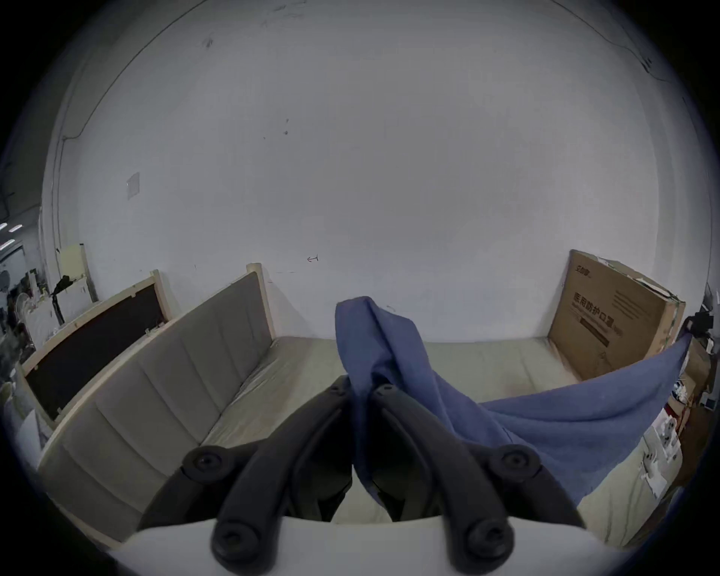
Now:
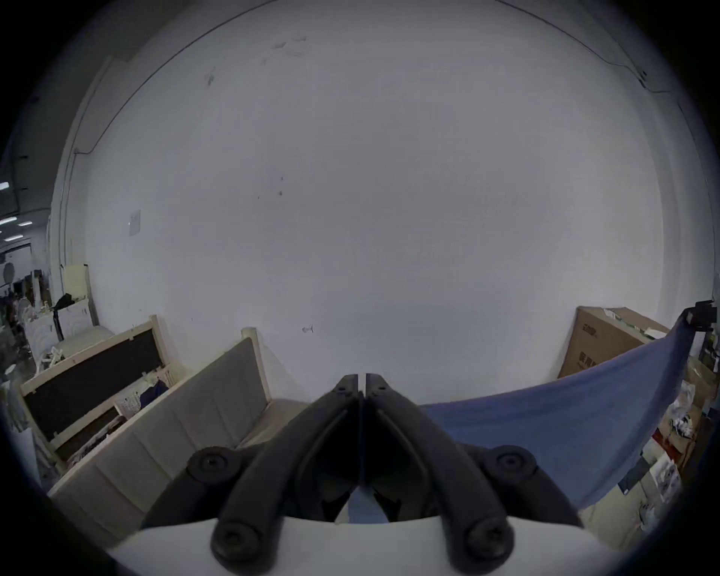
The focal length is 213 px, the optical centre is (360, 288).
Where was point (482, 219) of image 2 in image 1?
[477, 155]
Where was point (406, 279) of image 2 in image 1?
[407, 206]
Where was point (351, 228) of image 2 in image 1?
[354, 160]
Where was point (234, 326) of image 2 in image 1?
[239, 265]
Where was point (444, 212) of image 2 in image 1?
[441, 147]
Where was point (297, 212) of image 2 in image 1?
[303, 148]
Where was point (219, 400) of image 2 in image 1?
[226, 332]
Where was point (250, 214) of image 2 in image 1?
[256, 154]
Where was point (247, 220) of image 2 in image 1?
[253, 159]
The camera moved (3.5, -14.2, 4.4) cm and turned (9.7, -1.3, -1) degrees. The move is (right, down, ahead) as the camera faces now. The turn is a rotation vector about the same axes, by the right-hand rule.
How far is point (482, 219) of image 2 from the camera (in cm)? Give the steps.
Same point in image 1: (477, 155)
Lens distortion: too large to triangulate
Estimated depth: about 66.0 cm
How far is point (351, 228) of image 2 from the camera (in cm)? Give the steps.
Same point in image 1: (354, 160)
Lens distortion: too large to triangulate
Estimated depth: about 73.3 cm
